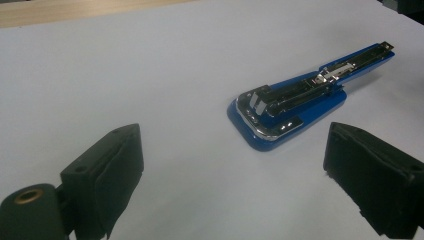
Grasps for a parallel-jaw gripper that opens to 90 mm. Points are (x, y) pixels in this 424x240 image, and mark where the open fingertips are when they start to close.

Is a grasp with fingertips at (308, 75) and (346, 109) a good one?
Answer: Yes

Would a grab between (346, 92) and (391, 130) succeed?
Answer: No

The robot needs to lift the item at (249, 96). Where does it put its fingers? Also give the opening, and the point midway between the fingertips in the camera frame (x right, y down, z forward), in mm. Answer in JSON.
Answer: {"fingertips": [[304, 75], [343, 113]], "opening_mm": 61, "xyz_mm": [121, -29, 237]}

